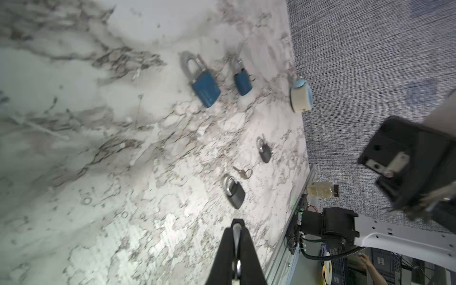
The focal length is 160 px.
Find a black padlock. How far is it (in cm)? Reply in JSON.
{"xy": [233, 188], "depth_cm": 25.8}
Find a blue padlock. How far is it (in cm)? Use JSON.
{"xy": [203, 83], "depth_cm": 21.0}
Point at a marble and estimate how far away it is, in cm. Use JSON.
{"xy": [117, 154], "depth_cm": 14.2}
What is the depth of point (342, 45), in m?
0.562
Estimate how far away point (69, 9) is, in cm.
12.3
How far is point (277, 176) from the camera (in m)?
0.415
